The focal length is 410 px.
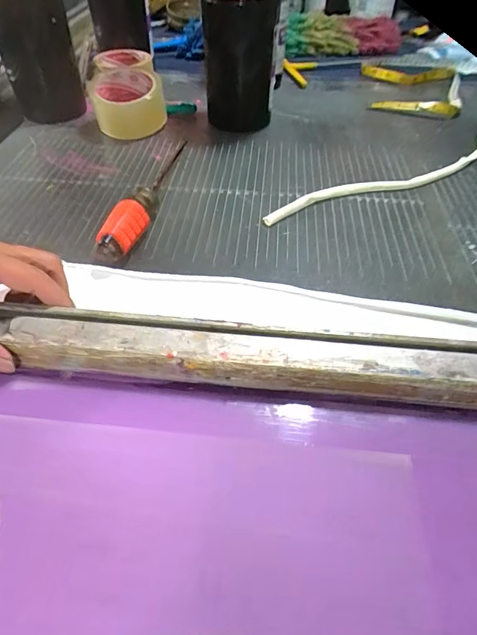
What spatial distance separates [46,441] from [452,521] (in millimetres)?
253

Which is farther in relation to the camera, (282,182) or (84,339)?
(282,182)

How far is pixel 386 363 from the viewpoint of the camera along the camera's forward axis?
0.916ft

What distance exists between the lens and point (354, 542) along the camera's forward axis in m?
0.232

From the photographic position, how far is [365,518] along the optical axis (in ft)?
0.787

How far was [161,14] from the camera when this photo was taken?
2.894ft

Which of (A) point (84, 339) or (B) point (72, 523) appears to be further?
(A) point (84, 339)

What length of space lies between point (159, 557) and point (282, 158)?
46.9cm

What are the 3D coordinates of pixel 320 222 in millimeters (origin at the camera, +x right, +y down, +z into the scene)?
(88, -102, 441)

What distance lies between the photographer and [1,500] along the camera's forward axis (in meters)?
0.243

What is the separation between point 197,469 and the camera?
256 millimetres

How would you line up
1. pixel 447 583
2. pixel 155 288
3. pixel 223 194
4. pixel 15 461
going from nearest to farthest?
pixel 447 583 < pixel 15 461 < pixel 155 288 < pixel 223 194

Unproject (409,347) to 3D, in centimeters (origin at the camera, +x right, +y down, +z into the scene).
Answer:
(12.1, 2.1, 29.0)

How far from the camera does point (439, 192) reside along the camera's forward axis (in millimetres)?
474

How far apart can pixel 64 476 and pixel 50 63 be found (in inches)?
21.86

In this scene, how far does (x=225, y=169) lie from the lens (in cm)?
51.2

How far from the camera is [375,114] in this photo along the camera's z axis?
614mm

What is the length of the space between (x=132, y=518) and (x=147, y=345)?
109 mm

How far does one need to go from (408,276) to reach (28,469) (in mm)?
342

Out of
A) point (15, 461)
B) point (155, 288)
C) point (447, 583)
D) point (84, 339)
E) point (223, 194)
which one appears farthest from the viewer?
point (223, 194)

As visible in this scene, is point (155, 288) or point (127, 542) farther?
point (155, 288)

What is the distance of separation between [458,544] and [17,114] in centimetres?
73.4

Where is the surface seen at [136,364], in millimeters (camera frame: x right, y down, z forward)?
(-73, 34, 294)
